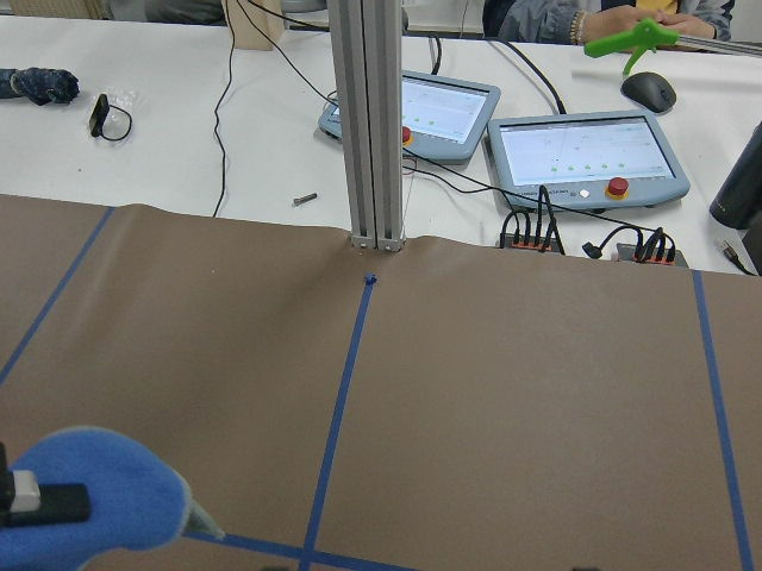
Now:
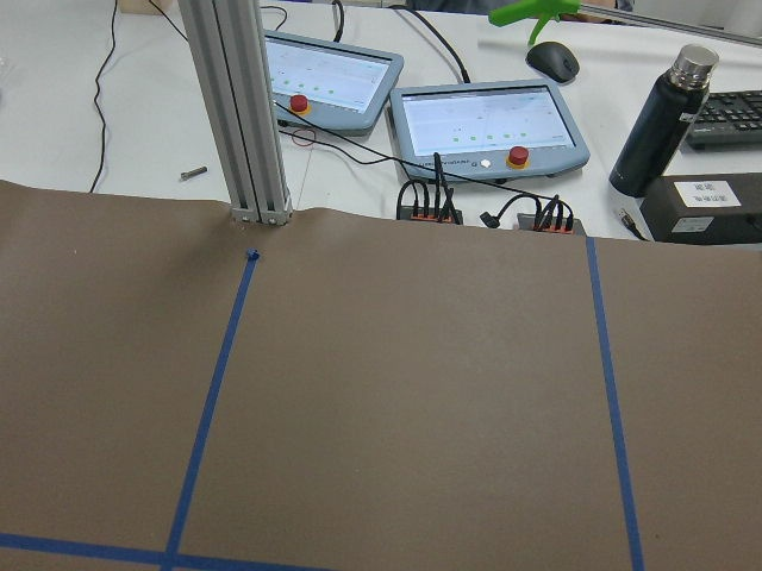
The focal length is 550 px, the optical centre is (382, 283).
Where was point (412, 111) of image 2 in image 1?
[510, 141]
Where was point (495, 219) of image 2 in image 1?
[598, 249]
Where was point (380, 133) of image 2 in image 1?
[478, 163]
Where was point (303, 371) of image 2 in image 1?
[420, 390]
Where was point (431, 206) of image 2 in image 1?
[532, 235]
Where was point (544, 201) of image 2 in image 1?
[647, 233]
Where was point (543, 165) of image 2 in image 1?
[642, 196]
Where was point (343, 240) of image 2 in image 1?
[453, 268]
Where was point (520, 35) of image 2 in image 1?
[615, 65]
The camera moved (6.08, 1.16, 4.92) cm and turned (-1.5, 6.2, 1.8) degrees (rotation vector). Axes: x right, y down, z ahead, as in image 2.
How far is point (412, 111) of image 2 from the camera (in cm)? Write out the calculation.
In image 1: (510, 141)
Lens distortion: small
With the camera's turn undone = (510, 141) rotated by (1.5, -6.2, -1.8) degrees = (445, 125)
Parallax in x = 445 − 412 = 33 px
Pixels from centre = 445 − 382 = 63 px
Depth = (focal length × move right − pixels from centre × move ahead) ÷ parallax = (550 × 6.08 − 63 × 4.92) ÷ 33 = (3344 − 309.96) ÷ 33 = 3034.04 ÷ 33 = 91.9 cm
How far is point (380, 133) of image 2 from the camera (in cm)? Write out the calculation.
In image 1: (478, 163)
Lens distortion: small
With the camera's turn undone = (478, 163) rotated by (1.5, -6.2, -1.8) degrees = (414, 147)
Parallax in x = 414 − 380 = 34 px
Pixels from centre = 414 − 382 = 32 px
Depth = (focal length × move right − pixels from centre × move ahead) ÷ parallax = (550 × 6.08 − 32 × 4.92) ÷ 34 = (3344 − 157.44) ÷ 34 = 3186.56 ÷ 34 = 93.7 cm
